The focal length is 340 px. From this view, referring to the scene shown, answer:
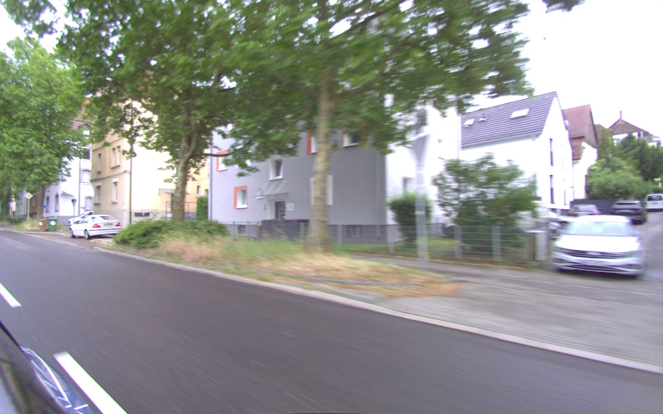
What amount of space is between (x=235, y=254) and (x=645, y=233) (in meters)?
10.6

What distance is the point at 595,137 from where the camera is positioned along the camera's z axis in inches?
1497

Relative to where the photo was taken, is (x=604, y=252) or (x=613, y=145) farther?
(x=613, y=145)

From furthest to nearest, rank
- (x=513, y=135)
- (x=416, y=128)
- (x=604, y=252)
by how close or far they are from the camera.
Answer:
(x=513, y=135)
(x=604, y=252)
(x=416, y=128)

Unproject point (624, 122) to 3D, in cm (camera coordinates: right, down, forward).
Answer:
(5448, -1481, 6302)

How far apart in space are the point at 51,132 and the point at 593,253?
3661 centimetres

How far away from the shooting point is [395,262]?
37.8 feet

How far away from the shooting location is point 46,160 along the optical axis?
86.5 ft

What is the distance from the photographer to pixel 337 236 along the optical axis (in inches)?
714

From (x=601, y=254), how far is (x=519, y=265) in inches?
78.9

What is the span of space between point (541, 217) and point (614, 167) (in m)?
28.6

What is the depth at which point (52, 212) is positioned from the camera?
159ft

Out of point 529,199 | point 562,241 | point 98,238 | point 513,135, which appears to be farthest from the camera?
point 513,135

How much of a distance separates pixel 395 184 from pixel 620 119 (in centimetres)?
7086

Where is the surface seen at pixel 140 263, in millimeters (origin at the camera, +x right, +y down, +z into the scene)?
(-5461, 1650, 10099)

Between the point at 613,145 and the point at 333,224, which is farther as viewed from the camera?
the point at 613,145

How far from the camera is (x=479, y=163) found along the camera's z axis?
11790 mm

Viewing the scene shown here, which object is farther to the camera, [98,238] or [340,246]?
[98,238]

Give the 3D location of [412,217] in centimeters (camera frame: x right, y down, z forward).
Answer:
(338, 46, 1358)

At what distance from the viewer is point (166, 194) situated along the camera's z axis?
1322 inches

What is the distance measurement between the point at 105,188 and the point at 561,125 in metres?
41.8

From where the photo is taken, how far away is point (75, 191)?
46190 mm

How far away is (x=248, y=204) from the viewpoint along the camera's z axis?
911 inches
